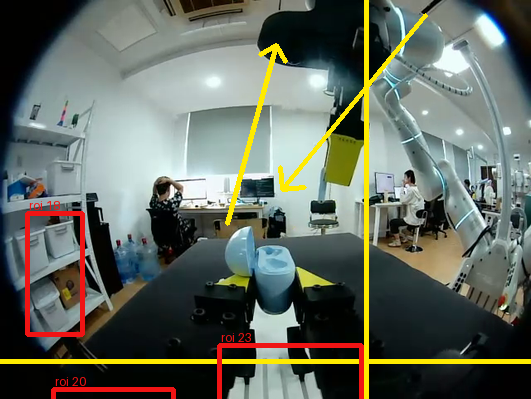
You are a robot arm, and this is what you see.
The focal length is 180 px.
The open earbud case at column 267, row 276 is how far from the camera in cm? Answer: 9.7
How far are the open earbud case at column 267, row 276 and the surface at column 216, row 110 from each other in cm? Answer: 334.3
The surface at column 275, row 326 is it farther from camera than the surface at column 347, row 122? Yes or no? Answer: Yes.
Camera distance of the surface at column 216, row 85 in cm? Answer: 198.9
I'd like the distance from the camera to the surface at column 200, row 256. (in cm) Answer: 51.3
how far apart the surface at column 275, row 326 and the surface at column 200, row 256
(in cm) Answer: 38.3
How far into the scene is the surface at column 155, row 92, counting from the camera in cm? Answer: 172.3
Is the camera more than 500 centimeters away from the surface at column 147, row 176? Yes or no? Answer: No.
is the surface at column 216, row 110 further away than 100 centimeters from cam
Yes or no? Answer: Yes.
